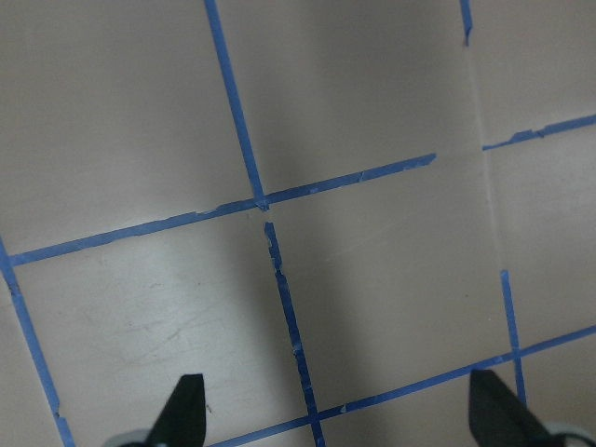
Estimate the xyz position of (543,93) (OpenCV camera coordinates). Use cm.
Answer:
(25.7, -13.9, 45.6)

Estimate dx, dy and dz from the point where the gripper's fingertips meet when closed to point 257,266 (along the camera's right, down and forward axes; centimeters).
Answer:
(-5.5, -1.6, 27.0)

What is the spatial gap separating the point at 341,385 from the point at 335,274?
0.123 metres

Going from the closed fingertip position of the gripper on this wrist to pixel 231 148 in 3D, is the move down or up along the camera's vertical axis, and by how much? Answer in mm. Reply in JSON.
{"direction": "up", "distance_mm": 130}

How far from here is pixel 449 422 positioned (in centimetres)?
49.3

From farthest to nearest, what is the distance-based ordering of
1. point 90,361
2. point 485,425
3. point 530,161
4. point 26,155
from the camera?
point 530,161 → point 90,361 → point 26,155 → point 485,425

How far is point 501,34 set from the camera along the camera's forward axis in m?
0.439

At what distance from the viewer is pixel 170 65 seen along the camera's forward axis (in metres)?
0.391

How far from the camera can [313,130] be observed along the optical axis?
42.1cm

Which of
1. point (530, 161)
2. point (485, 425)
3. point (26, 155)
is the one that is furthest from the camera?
point (530, 161)

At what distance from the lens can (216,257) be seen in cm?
42.2

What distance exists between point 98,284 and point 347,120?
0.939 ft

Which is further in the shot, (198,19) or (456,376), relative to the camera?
(456,376)

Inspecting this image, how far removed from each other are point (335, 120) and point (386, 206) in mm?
102

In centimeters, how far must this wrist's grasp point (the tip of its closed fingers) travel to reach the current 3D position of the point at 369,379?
33.3

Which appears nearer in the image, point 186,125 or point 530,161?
point 186,125

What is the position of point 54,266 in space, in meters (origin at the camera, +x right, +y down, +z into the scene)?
(-0.227, 0.039, 0.398)

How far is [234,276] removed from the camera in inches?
16.85

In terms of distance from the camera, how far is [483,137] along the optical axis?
0.451 m

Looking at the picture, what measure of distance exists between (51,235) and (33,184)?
4.8 cm

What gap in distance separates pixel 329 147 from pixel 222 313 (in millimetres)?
196

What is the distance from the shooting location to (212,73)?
1.304 feet

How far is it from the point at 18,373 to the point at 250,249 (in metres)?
0.247

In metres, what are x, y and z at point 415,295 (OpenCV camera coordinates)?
(0.124, 0.076, 0.464)

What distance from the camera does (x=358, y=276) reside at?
0.450m

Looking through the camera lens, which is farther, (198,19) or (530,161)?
(530,161)

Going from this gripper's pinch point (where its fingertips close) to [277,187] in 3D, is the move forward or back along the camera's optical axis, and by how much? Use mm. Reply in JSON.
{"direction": "forward", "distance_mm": 263}
